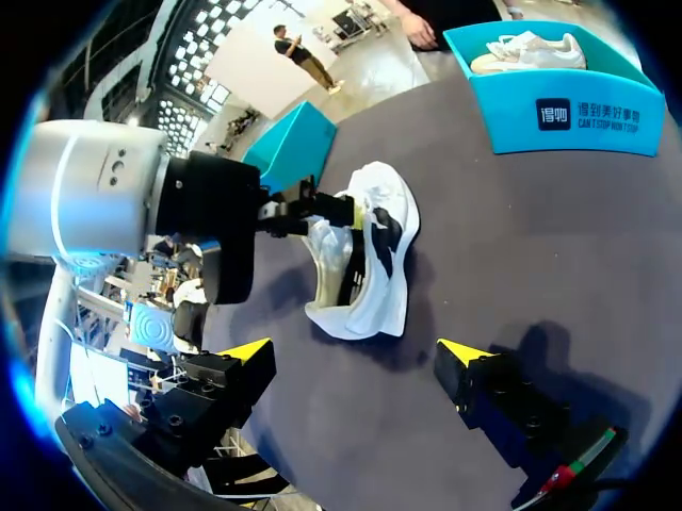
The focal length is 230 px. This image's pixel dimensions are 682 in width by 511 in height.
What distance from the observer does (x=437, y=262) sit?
285 mm

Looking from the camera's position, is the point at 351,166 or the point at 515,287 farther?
the point at 351,166

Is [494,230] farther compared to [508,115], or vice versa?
[508,115]

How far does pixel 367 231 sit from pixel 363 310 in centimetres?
9.1

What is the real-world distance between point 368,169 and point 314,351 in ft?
1.048

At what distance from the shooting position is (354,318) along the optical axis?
231 millimetres

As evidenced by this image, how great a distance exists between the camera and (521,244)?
218 millimetres

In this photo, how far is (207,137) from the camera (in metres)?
5.083

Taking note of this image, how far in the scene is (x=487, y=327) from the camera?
21.7cm

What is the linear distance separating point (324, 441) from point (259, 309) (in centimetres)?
35.2

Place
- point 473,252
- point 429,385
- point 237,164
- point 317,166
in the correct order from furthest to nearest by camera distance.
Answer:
point 317,166 > point 473,252 > point 429,385 > point 237,164

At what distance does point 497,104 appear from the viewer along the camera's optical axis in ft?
0.945

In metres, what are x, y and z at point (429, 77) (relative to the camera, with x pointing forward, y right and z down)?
(1.749, 0.819, -2.046)

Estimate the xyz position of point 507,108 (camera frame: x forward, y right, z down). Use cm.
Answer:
(27.1, 28.4, -28.8)

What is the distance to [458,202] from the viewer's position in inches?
11.47

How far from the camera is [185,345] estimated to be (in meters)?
1.242

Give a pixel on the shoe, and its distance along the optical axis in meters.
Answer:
(373, 266), 0.247 meters

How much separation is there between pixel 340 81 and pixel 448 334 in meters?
4.641
